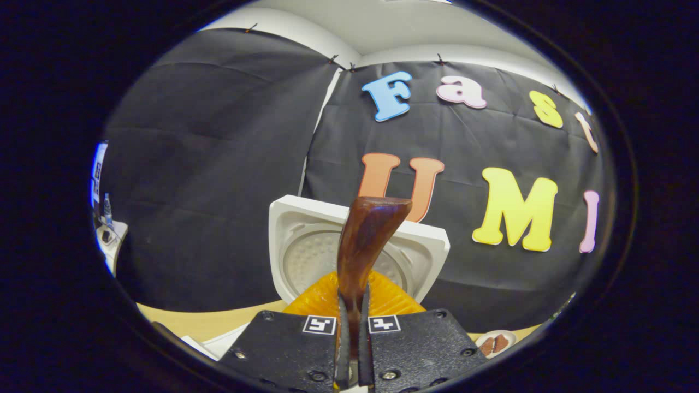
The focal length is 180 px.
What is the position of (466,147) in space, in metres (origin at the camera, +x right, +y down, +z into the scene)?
(0.441, -0.230, 0.524)

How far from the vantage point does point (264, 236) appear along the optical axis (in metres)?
0.792

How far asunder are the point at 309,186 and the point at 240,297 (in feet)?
2.739

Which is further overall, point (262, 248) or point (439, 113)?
point (262, 248)

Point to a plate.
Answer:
(494,343)

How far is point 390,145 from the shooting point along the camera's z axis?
2.118ft

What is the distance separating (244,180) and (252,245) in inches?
14.76

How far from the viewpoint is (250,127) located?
25.82 inches

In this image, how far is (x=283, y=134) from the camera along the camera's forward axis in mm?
746

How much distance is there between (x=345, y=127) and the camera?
0.731 m

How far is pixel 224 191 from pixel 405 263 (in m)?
0.773

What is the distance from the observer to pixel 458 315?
41.3 cm

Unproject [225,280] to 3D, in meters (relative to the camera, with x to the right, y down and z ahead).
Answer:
(-0.643, 0.468, 0.644)

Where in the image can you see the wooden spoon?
(365, 245)

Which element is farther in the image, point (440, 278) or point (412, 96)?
point (412, 96)

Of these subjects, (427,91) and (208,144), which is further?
(427,91)

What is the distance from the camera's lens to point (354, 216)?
0.085m

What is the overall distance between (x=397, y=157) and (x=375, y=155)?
86 mm

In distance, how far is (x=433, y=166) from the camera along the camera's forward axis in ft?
1.875
